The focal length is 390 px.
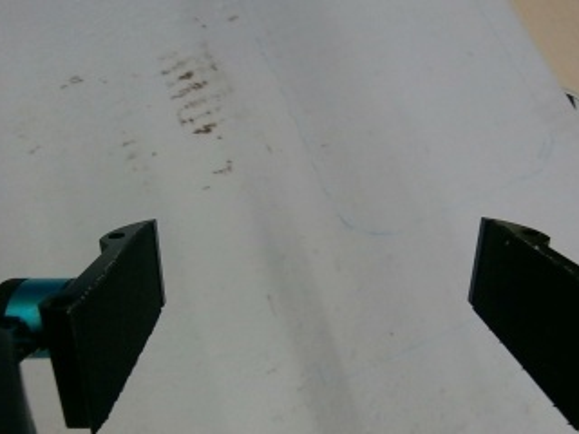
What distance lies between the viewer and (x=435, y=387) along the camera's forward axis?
0.814 ft

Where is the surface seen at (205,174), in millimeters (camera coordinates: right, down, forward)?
(-58, -29, 269)

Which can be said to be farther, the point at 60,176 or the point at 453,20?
the point at 453,20

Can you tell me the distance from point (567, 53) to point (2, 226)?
45.6cm

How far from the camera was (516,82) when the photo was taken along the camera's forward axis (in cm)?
30.5

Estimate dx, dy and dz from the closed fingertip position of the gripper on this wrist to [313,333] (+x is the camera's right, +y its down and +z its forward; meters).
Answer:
(0.011, 0.067, 0.137)

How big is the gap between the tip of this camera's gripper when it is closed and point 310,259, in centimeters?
15.0

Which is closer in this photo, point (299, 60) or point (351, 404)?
point (351, 404)

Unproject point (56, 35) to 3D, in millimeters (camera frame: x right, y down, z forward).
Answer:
(-175, -137, 286)

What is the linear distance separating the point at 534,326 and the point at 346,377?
18.1cm

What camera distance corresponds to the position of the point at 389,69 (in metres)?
0.300

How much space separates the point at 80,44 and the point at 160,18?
2.45 inches

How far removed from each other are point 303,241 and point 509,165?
16.0 centimetres

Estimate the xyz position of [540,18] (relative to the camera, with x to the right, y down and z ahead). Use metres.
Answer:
(0.216, -0.171, 0.345)

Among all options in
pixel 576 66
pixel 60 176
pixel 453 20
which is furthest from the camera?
pixel 576 66

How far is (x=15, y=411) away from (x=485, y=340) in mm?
271

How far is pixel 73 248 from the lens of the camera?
25.1 centimetres

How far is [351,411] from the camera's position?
9.49 inches

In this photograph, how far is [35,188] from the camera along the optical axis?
0.258 meters

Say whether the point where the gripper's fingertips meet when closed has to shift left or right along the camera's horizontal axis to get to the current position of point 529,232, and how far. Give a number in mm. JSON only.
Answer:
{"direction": "right", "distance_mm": 50}

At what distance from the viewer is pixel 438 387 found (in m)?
0.248

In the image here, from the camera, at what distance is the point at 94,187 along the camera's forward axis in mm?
261

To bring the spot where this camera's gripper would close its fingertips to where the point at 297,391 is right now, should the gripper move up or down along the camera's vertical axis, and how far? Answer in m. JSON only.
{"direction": "down", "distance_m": 0.101}

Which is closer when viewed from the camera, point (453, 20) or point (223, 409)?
point (223, 409)

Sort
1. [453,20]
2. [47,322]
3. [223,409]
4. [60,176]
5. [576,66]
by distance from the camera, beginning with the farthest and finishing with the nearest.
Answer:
1. [576,66]
2. [453,20]
3. [60,176]
4. [223,409]
5. [47,322]

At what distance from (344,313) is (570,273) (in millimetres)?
190

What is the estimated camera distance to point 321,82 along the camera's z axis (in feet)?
0.960
